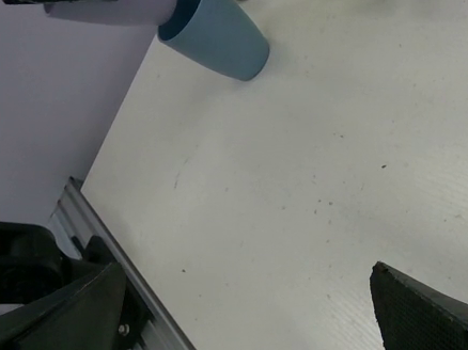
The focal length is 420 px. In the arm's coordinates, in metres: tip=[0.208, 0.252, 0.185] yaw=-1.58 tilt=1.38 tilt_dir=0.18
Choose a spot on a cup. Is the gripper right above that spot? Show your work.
Cup: at (208, 29)
Spot straight below the gripper: (438, 322)
Offset right in the picture ≈ -0.128 m
Offset up in the picture ≈ 0.276 m
Picture right, in the arm's axes = (cos(yaw), sin(yaw)) = (cos(-1.58), sin(-1.58)) = (-0.009, -1.000)
Picture up, in the arm's axes = (-sin(yaw), cos(yaw)) = (1.000, -0.009)
Move = offset right * picture right + offset up * picture up = -0.128 * (-0.009, -1.000) + 0.276 * (1.000, -0.009) = (0.277, 0.126) m
Goal = tip + move = (0.208, 0.252) + (0.277, 0.126) = (0.485, 0.378) m
Distance to move = sqrt(0.277^2 + 0.126^2) = 0.304 m
Lined up (within 0.02 m)? 0.304 >= 0.02, so no
